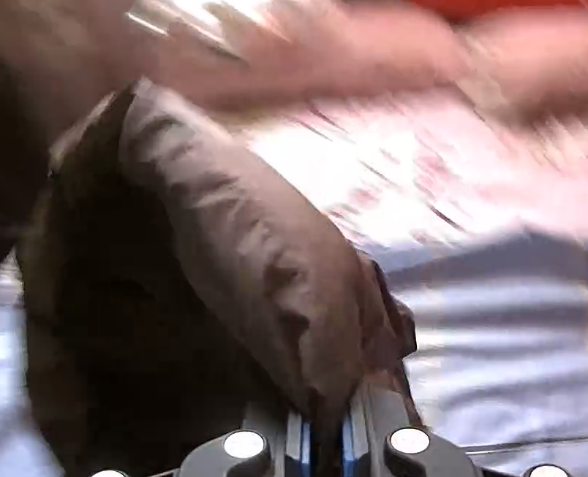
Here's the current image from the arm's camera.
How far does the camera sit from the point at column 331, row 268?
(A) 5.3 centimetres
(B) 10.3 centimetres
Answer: (B)
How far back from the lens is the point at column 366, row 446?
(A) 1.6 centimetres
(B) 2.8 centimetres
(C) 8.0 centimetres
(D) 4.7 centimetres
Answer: (C)
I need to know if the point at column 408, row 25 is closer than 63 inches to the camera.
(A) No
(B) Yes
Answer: (B)
